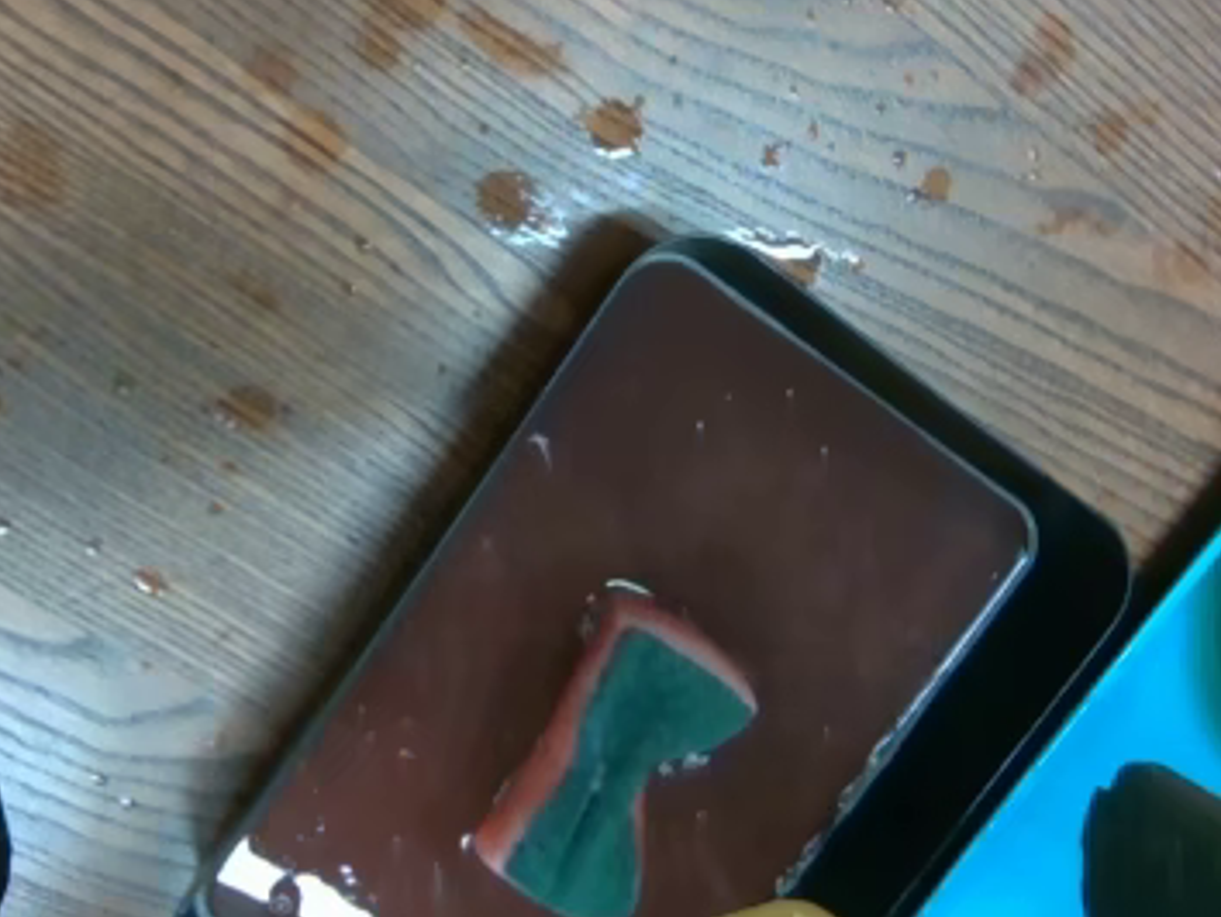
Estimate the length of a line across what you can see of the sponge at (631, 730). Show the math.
True size ≈ 9.5 cm
Endpoints: (529, 898), (695, 628)
Size in the image = √((695 − 529)² + (898 − 628)²) = 317 px
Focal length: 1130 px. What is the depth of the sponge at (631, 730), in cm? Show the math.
Depth = focal length × true size / size in the image = 1130 × 9.5 / 317 = 33.9 cm
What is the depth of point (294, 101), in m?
0.30
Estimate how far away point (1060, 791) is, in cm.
39.0
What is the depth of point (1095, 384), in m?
0.36
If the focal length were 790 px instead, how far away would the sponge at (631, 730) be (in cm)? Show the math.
Depth = focal length × true size / size in the image = 790 × 9.5 / 317 = 23.7 cm
